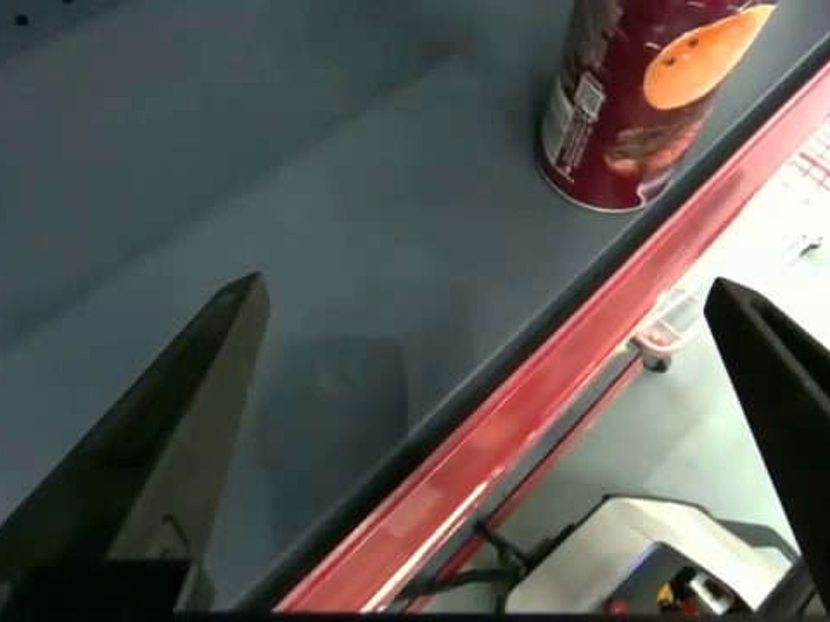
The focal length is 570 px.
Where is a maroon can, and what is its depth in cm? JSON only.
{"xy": [654, 50], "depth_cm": 18.5}
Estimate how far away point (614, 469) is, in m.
1.128
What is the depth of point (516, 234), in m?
0.248
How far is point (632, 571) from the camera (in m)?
0.899
